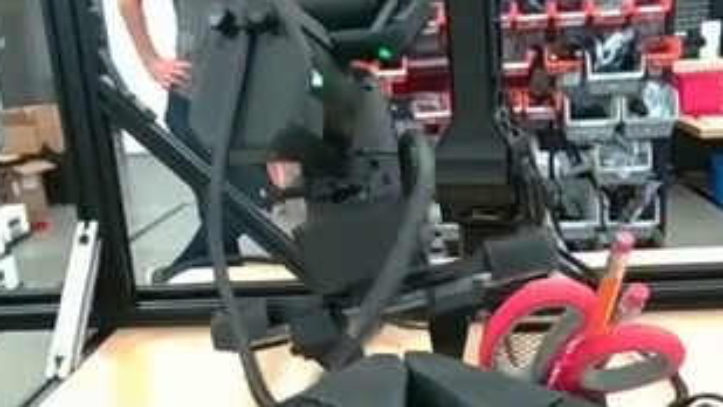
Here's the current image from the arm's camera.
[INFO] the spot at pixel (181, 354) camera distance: 644 millimeters
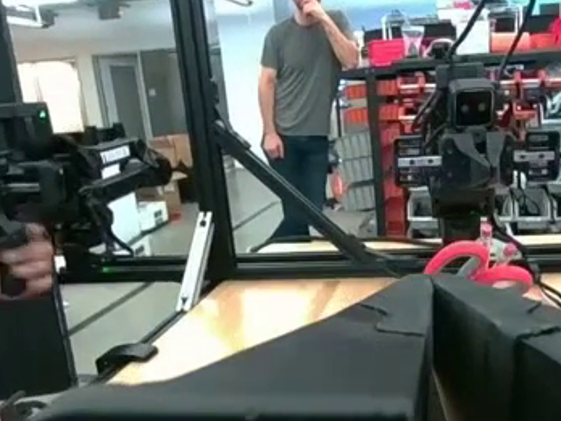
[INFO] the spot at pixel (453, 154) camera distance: 533 millimeters
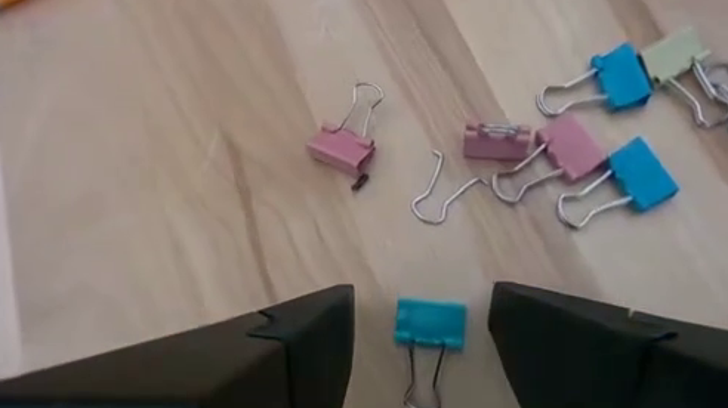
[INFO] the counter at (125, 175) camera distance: 134 millimeters
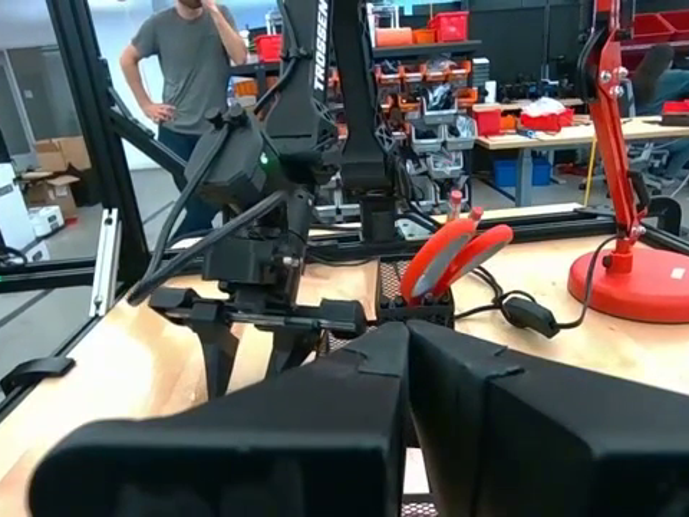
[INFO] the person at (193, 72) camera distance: 2198 millimeters
